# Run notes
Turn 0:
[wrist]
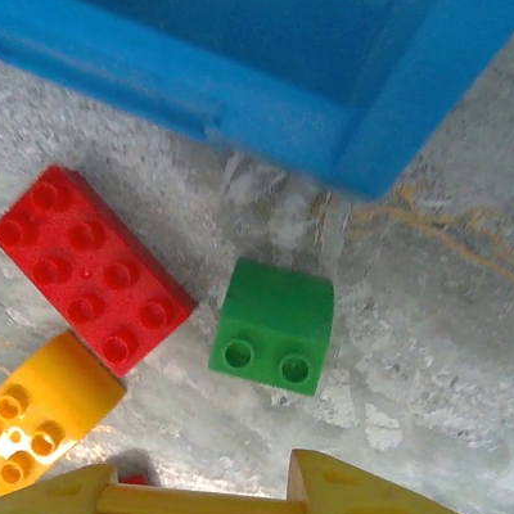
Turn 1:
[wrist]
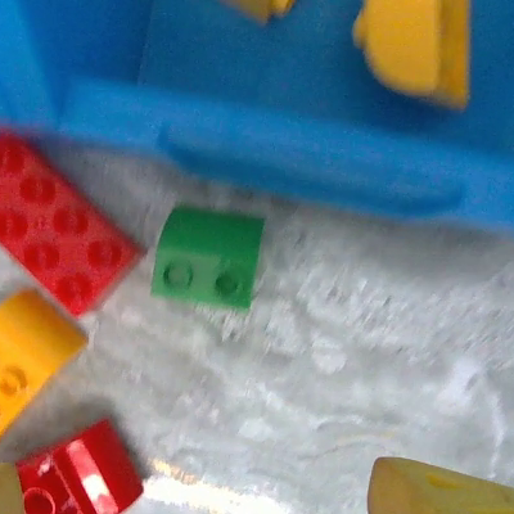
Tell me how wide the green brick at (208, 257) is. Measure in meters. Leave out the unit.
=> 0.031
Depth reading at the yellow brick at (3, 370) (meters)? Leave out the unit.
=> 0.178
